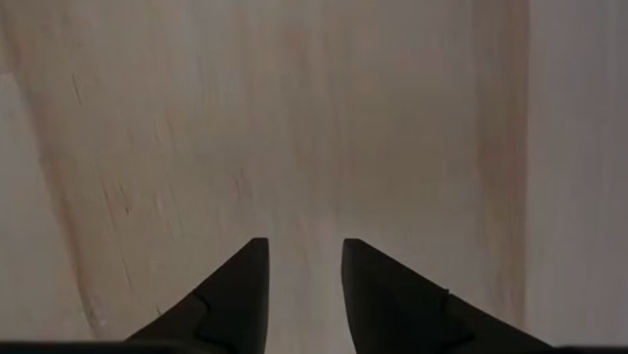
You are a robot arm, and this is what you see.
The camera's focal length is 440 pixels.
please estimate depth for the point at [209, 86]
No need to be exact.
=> 0.11m.
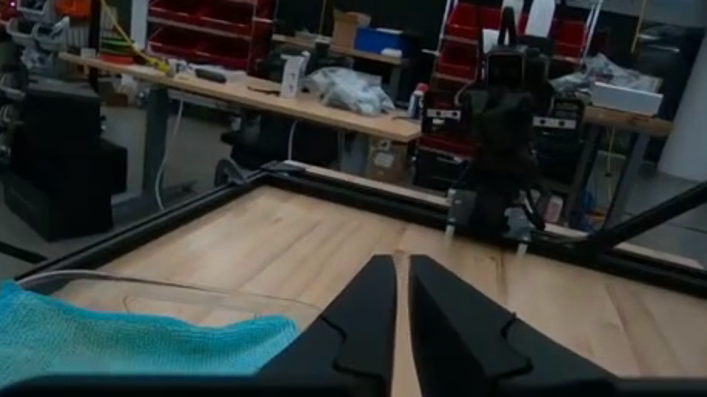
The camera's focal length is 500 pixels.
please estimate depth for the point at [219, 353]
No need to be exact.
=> 0.24m.
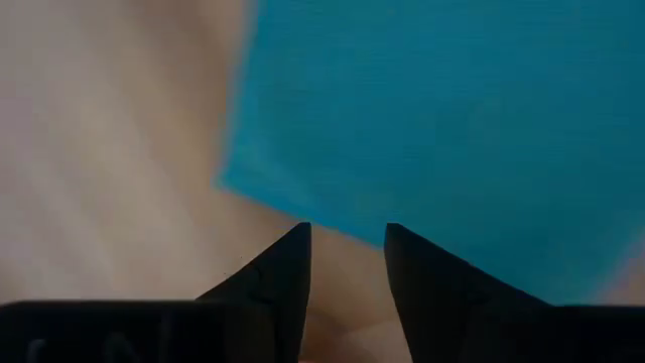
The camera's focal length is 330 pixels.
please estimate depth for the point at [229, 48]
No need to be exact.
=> 0.12m.
